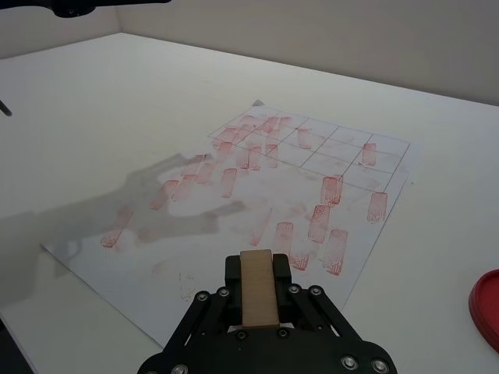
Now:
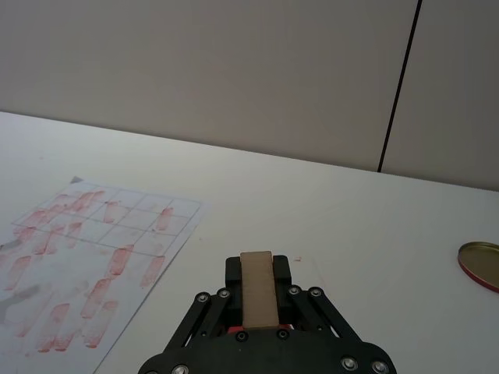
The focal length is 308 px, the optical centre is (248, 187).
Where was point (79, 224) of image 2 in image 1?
[275, 145]
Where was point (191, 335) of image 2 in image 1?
on the gripper
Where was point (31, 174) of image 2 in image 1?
[211, 95]
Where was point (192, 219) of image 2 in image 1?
[403, 158]
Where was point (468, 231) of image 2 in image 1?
out of view
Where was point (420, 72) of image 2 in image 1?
out of view
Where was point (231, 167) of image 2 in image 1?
[436, 108]
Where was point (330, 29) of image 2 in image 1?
out of view
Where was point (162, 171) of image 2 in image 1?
[349, 105]
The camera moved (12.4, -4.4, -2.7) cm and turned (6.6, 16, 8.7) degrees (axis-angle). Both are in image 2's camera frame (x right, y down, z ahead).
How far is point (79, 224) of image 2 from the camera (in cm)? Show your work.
Match in image 1: (275, 145)
Lens distortion: small
Corrected for the turn = (275, 145) rotated by (-6.6, -16, -8.7) degrees = (185, 183)
Parallax in x = 185 - 79 = 106 px
Pixels from centre = 185 - 248 = -63 px
Depth = (focal length * move right - pixels from centre * move ahead) / parallax = (308 * 12.4 - (-63) * (-2.7)) / 106 = (3819.2 - 170.1) / 106 = 3649.1 / 106 = 34.4 cm
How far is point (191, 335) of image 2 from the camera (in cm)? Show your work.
Match in image 1: it moves with the camera, so can't triangulate
Depth ~ 12.2 cm
